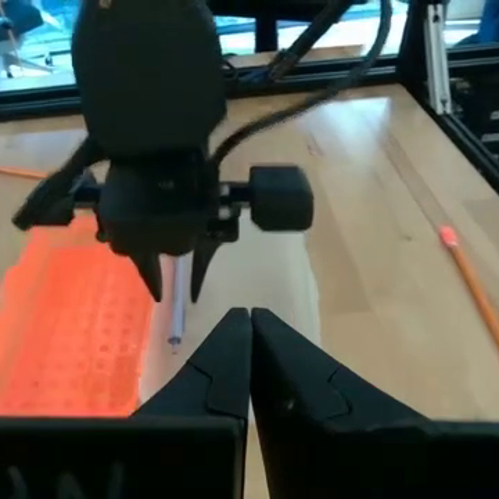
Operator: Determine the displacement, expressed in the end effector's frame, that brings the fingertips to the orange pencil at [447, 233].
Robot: 23.1 centimeters to the right, then 8.0 centimeters down, then 34.0 centimeters forward
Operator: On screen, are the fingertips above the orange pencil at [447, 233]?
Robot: no
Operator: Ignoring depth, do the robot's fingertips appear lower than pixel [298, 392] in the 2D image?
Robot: no
